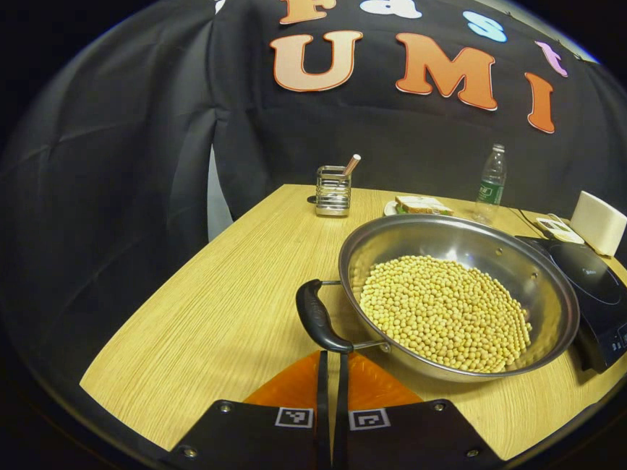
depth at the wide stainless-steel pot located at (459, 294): 23.4cm
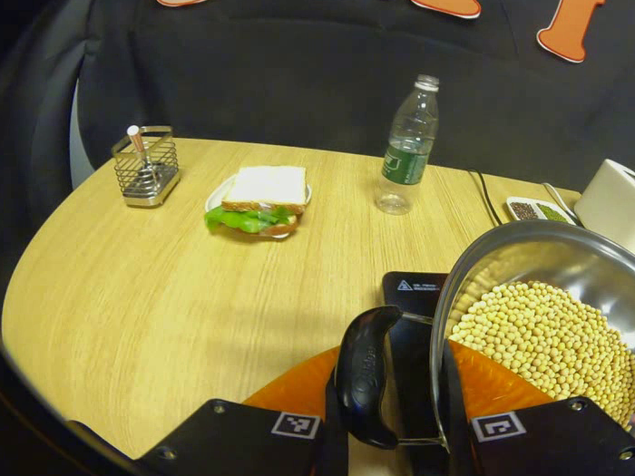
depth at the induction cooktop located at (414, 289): 23.6cm
